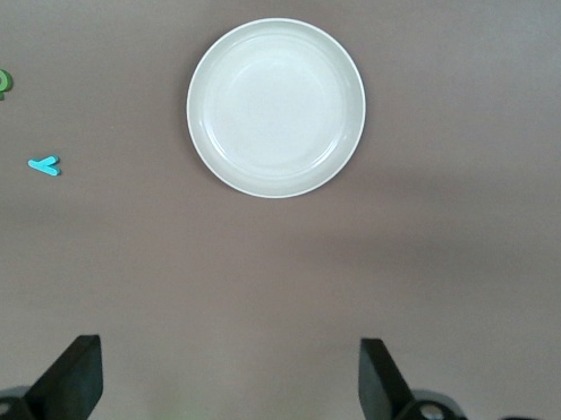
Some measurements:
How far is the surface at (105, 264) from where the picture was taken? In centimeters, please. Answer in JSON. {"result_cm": 55.8}
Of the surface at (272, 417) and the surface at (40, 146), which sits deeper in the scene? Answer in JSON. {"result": "surface at (272, 417)"}
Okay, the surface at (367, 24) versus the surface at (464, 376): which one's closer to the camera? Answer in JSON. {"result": "surface at (367, 24)"}
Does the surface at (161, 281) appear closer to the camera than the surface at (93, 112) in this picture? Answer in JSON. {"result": false}
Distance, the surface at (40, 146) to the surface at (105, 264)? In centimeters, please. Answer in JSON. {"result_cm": 16.6}
